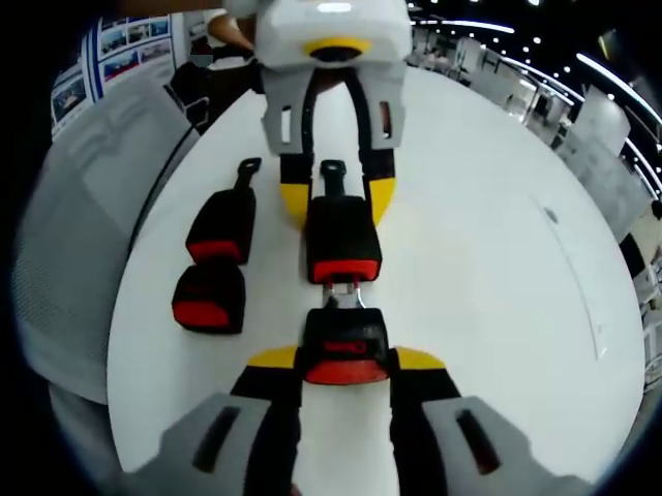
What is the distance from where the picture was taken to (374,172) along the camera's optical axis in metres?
0.142

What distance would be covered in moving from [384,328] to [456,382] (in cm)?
7.6

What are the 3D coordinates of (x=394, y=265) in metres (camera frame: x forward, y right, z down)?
(0.171, 0.044, 0.010)

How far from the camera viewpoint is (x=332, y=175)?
0.726 ft

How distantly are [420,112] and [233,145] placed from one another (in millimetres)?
401

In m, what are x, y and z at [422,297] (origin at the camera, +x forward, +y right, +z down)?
(0.157, 0.064, 0.034)

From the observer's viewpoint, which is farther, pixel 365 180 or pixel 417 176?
pixel 417 176

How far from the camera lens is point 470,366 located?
125 mm

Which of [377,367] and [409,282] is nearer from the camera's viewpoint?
[377,367]

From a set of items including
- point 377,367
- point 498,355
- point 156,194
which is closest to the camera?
point 377,367

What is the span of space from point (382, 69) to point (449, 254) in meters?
0.159

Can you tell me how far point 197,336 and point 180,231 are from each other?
0.373ft

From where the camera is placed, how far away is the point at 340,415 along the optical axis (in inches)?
4.29

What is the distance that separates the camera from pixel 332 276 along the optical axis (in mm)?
146

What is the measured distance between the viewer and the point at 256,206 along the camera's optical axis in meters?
0.193

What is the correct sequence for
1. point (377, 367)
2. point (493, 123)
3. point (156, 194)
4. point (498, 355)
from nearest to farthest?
point (377, 367), point (498, 355), point (156, 194), point (493, 123)

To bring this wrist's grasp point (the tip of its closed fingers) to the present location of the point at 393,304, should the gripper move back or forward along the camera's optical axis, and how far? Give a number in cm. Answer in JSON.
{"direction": "forward", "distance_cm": 2.8}

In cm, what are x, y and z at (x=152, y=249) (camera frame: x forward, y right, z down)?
(16.7, -19.6, -0.4)

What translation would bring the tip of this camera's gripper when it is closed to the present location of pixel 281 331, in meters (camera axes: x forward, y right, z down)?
(0.013, -0.043, -0.009)

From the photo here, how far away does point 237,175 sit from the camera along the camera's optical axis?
230 mm

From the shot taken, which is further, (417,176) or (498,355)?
(417,176)

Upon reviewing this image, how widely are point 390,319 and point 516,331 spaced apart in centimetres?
12.6

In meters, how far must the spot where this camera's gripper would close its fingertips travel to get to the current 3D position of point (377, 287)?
0.056

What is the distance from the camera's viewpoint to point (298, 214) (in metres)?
0.164

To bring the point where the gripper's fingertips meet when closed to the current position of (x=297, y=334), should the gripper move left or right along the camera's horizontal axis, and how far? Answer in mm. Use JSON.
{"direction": "left", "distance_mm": 32}

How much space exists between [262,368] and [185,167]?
0.309 metres

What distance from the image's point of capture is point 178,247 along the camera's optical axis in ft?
0.559
